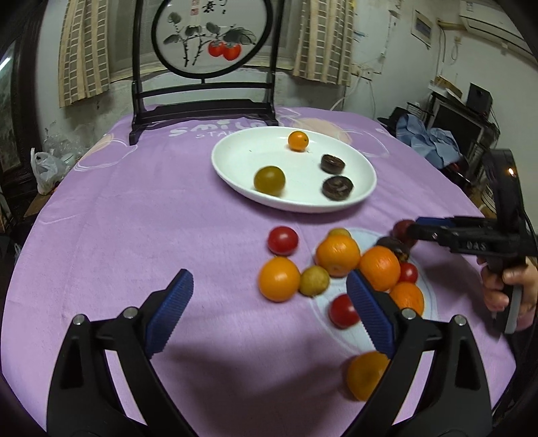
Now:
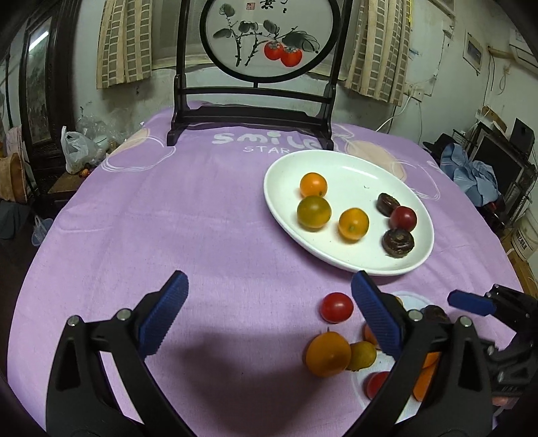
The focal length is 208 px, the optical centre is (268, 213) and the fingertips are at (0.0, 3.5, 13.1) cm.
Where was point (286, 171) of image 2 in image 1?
[232, 146]
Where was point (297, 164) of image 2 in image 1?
[242, 140]
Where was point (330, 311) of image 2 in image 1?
[276, 243]
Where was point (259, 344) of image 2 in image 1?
[215, 278]
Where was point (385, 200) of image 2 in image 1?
[328, 159]
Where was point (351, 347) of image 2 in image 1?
[302, 273]
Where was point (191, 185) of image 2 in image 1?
[152, 169]
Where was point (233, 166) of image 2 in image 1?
[187, 150]
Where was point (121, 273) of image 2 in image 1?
[97, 241]
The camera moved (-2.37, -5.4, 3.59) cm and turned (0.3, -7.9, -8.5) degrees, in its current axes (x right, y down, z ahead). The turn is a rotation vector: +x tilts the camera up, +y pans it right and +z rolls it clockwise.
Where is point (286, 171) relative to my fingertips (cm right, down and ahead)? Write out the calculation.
Same point in image 1: (232, 146)
Lens distortion: too large to triangulate
Depth by eye: about 31.2 cm
Right of the camera = (x - centre x) * depth / focal length = (286 - 268) * 31.2 / 208 = 2.7 cm
Down from the camera = (y - centre y) * depth / focal length = (171 - 213) * 31.2 / 208 = -6.3 cm
From the fingertips = (right, down, depth) - fingertips = (2.7, -6.3, 31.2) - (0.0, 3.5, 13.1) = (2.7, -9.8, 18.1) cm
Between the fingers? no
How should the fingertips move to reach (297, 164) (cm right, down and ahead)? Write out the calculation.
Same point in image 1: (242, 140)
Lens distortion: too large to triangulate
Depth by eye: about 32.9 cm
Right of the camera: about 4.7 cm
Down from the camera: about -8.0 cm
From the fingertips = (right, down, depth) - fingertips = (4.7, -8.0, 32.9) - (0.0, 3.5, 13.1) = (4.7, -11.5, 19.8) cm
Between the fingers? no
